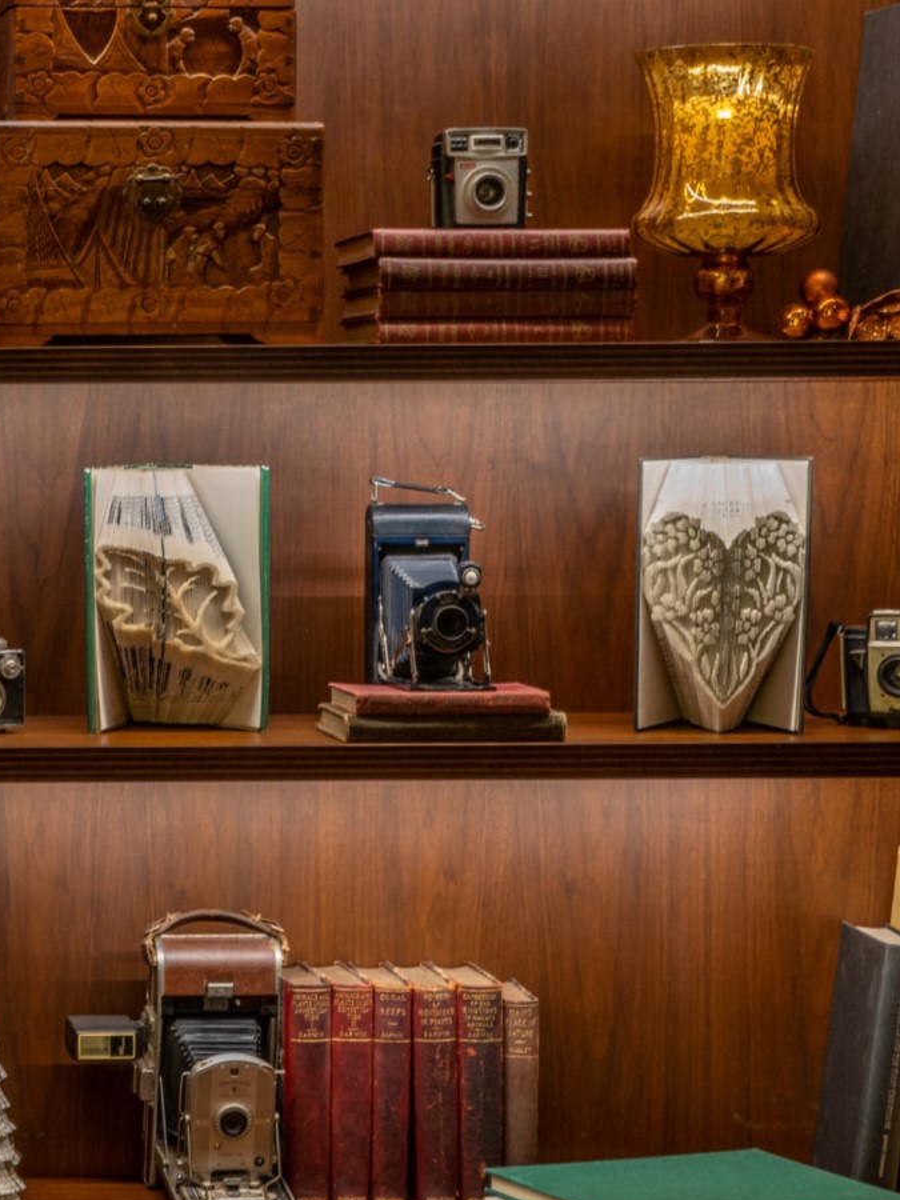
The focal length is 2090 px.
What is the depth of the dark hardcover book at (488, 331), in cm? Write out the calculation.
Endpoints: (345, 335), (633, 331)
True size ≈ 29.6 cm
Size in the image = √((633 - 345)² + (335 - 331)²) = 288 px
Distance from the camera = focal length · true size / size in the image = 2090 · 29.6 / 288 = 214.8 cm
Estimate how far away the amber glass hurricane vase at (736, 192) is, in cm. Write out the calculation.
Endpoints: (726, 43), (725, 341)
True size ≈ 32.2 cm
Size in the image = √((726 - 725)² + (341 - 43)²) = 298 px
Distance from the camera = focal length · true size / size in the image = 2090 · 32.2 / 298 = 225.8 cm
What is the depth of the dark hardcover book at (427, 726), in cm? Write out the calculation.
Endpoints: (317, 722), (566, 731)
True size ≈ 25.2 cm
Size in the image = √((566 - 317)² + (731 - 722)²) = 249 px
Distance from the camera = focal length · true size / size in the image = 2090 · 25.2 / 249 = 211.5 cm
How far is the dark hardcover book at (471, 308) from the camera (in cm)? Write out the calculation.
Endpoints: (344, 310), (635, 304)
True size ≈ 29.8 cm
Size in the image = √((635 - 344)² + (310 - 304)²) = 291 px
Distance from the camera = focal length · true size / size in the image = 2090 · 29.8 / 291 = 214.0 cm
